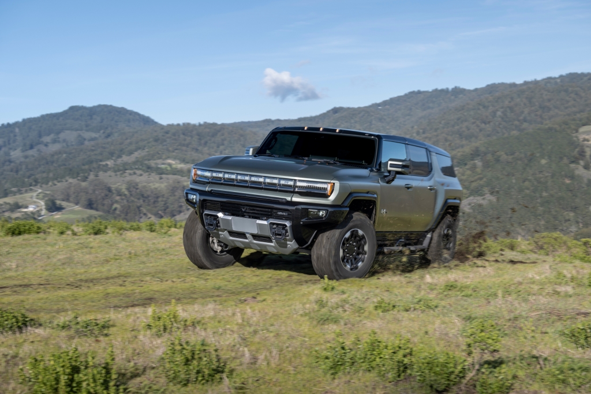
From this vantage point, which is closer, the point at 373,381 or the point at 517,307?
the point at 373,381

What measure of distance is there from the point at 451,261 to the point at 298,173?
14.2ft

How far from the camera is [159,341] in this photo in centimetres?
482

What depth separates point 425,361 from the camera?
4.30 m

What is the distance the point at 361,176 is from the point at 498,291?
2225mm

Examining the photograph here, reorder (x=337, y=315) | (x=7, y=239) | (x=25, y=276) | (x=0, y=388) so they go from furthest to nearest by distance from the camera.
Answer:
(x=7, y=239)
(x=25, y=276)
(x=337, y=315)
(x=0, y=388)

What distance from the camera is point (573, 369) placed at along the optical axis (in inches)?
173

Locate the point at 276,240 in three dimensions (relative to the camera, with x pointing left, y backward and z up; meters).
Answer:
(0.23, -7.02, -0.54)

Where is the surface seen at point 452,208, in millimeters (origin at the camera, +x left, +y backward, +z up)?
(-2833, -10273, -209)

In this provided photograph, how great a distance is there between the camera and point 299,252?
744 centimetres

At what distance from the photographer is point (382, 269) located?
875 centimetres

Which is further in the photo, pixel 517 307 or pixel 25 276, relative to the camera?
pixel 25 276

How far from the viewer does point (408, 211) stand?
8625 mm

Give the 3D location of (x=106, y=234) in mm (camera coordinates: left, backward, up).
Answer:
(4567, -13727, -906)

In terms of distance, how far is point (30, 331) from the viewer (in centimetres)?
495

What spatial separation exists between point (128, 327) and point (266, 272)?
3343mm

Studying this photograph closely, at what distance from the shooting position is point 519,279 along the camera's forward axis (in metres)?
7.89

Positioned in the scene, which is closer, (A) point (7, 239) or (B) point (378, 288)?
(B) point (378, 288)

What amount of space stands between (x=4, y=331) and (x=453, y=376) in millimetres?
3734

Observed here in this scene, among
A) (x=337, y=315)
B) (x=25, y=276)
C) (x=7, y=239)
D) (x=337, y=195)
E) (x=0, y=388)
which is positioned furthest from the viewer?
(x=7, y=239)

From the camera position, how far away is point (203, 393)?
3.97m

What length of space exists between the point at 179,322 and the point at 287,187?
2309mm

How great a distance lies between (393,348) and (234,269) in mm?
4330
